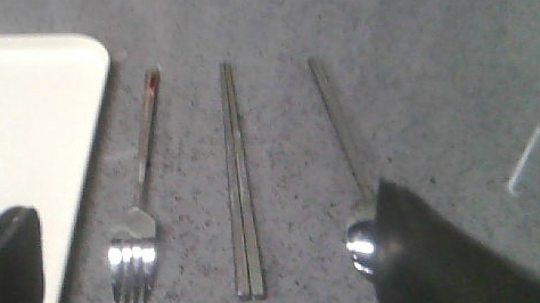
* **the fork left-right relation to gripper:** left
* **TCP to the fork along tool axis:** 16 centimetres
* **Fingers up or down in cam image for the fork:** down
